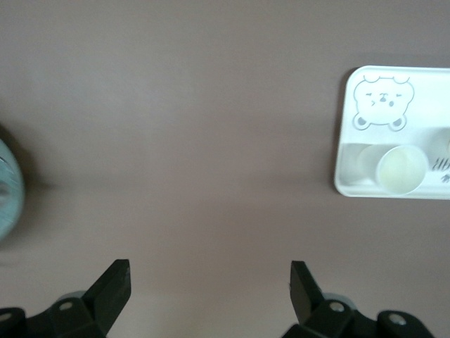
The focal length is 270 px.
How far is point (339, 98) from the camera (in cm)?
46.1
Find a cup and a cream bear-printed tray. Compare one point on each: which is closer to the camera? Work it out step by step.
Cup: pixel (397, 168), depth ~ 40.9 cm
Cream bear-printed tray: pixel (396, 105), depth ~ 46.2 cm
Comparison: 40.9 < 46.2
Closer: cup
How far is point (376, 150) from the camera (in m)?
0.436
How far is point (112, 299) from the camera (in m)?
0.130
